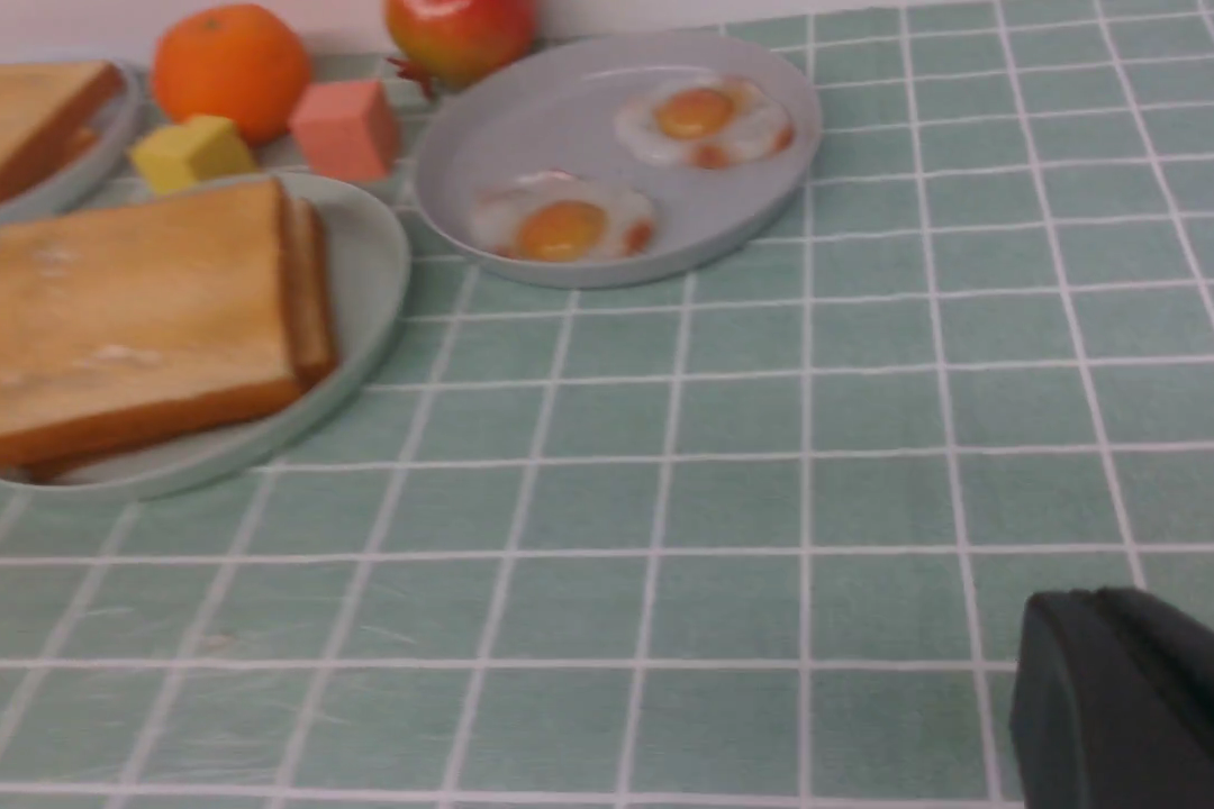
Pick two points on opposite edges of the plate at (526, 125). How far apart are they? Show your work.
True size ≈ 18.6 cm
Edges: (414, 188), (820, 133)
Size in the image = sqrt((820 - 414)^2 + (188 - 133)^2) = 410 px
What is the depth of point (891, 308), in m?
0.391
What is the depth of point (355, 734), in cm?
29.4
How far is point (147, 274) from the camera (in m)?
0.386
